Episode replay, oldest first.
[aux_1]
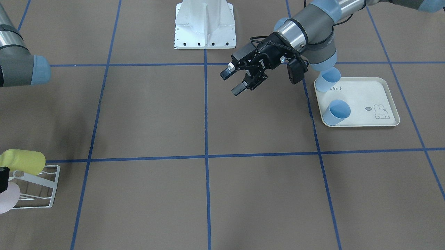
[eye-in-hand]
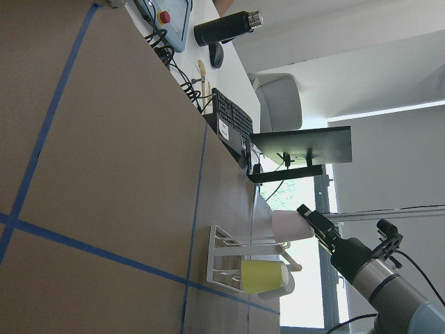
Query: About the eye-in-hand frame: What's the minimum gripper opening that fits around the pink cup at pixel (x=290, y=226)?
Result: 3.3 in
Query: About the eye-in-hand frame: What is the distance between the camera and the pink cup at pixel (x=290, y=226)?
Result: 30.9 in
